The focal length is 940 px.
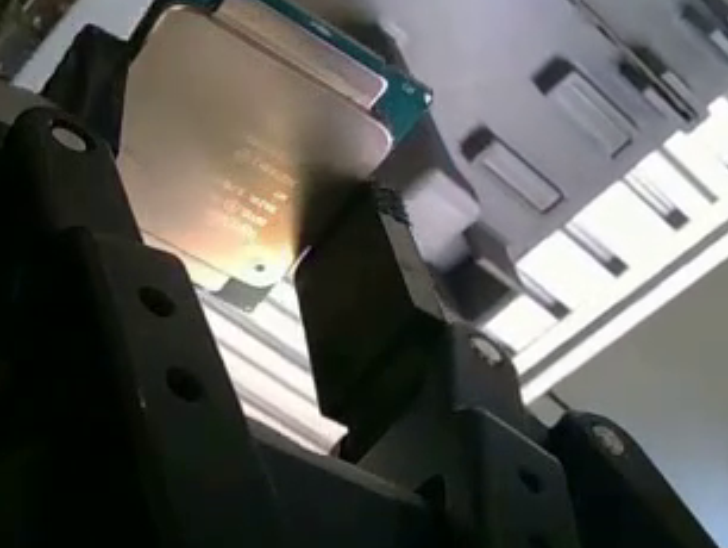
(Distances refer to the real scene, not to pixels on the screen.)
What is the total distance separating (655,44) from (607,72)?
0.078 ft

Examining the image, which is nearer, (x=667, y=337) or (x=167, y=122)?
(x=167, y=122)

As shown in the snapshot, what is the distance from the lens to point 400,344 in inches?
5.14

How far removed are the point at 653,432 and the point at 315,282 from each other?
1.861 m

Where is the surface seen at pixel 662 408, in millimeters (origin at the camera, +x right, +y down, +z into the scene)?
(538, 242, 1872)

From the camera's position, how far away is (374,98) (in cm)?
14.2

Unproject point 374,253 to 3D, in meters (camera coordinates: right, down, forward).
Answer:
(0.001, -0.003, 0.143)

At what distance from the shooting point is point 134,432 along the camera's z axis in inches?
2.77

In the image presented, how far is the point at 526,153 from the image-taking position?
0.480 metres

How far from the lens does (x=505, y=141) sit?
47.5 cm

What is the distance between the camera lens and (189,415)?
0.247ft

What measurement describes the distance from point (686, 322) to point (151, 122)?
5.624ft

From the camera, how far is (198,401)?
78mm

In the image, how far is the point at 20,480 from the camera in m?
0.073

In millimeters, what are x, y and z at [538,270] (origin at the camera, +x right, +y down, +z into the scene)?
(93, -3, 537)

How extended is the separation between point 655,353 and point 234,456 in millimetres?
1787

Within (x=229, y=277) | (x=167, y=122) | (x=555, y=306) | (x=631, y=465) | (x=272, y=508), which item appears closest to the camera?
(x=272, y=508)

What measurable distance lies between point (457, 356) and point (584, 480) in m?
0.020

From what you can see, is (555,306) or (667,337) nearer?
(555,306)

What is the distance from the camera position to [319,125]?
0.468 ft

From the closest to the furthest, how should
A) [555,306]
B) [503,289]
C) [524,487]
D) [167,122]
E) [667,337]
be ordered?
[524,487]
[167,122]
[503,289]
[555,306]
[667,337]

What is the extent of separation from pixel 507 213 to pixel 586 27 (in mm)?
103

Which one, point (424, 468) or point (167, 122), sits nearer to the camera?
point (424, 468)
